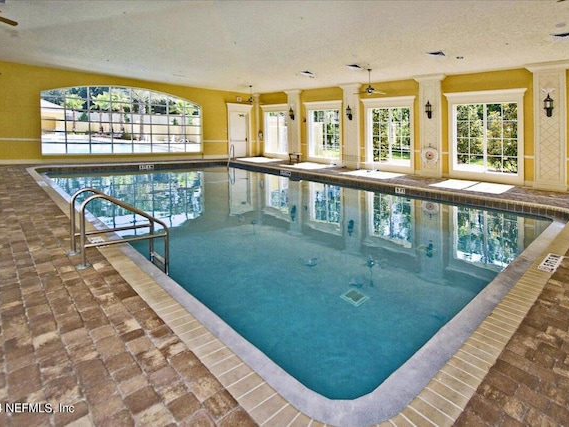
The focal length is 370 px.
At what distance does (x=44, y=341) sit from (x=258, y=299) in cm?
198

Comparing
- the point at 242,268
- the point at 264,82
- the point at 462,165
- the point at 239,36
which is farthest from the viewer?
the point at 264,82

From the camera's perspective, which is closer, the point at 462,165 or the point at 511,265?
the point at 511,265

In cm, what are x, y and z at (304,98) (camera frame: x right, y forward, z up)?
(79, 1478, 454)

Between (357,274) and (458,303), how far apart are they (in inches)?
45.0

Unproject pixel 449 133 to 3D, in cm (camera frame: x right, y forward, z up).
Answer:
(471, 1067, 228)

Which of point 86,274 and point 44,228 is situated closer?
point 86,274

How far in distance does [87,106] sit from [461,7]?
1227 centimetres

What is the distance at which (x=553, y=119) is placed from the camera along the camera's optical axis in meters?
8.66

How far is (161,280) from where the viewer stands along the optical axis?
130 inches

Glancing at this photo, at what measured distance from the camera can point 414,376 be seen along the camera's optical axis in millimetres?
2143

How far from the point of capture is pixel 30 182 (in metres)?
8.26

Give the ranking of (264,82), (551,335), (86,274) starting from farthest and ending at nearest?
1. (264,82)
2. (86,274)
3. (551,335)

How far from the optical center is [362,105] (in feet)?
41.8

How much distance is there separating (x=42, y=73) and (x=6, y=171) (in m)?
3.71

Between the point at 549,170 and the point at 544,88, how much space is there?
1.91 metres

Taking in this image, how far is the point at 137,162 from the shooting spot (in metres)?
13.9

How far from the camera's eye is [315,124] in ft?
48.5

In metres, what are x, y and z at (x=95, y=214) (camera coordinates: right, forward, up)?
(-3.59, 7.11, -0.02)

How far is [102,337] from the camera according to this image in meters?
2.30

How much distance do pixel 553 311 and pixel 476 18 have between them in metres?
4.97

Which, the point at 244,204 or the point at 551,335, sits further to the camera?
the point at 244,204

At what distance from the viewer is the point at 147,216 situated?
3726 mm
